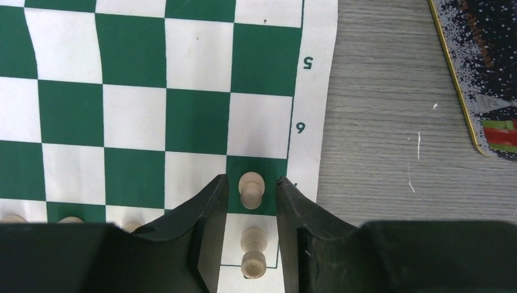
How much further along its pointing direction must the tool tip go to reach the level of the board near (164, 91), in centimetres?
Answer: 4.1
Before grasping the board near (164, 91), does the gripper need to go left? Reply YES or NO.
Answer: YES
